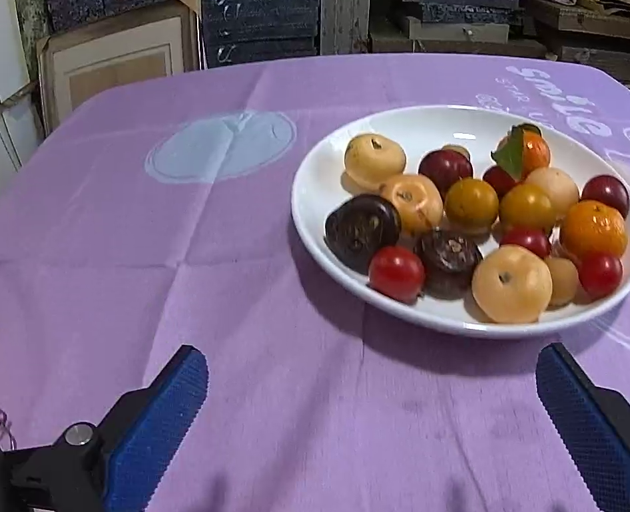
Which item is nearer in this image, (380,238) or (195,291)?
(380,238)

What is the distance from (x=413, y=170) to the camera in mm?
333

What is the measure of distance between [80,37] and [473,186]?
1433mm

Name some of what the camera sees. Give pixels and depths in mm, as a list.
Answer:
- white plate (318, 185): 295 mm

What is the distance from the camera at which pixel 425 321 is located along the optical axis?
0.187 metres

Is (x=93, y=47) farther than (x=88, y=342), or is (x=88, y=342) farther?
(x=93, y=47)

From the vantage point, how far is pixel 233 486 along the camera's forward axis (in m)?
0.171

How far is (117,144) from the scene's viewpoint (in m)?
0.451

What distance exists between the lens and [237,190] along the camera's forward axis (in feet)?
1.143

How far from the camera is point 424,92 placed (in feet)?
1.563

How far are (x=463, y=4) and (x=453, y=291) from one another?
124.8cm

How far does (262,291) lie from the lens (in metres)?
0.260

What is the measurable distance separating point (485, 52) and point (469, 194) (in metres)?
1.218

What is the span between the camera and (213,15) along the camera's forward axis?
1.146 metres

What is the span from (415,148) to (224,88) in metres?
0.330

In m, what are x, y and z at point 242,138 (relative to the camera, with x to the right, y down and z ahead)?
(-0.080, -0.123, 0.419)

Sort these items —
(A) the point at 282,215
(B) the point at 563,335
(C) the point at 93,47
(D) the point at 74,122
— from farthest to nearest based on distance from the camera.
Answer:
(C) the point at 93,47, (D) the point at 74,122, (A) the point at 282,215, (B) the point at 563,335

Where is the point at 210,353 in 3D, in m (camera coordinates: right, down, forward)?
(-0.062, 0.056, 0.229)
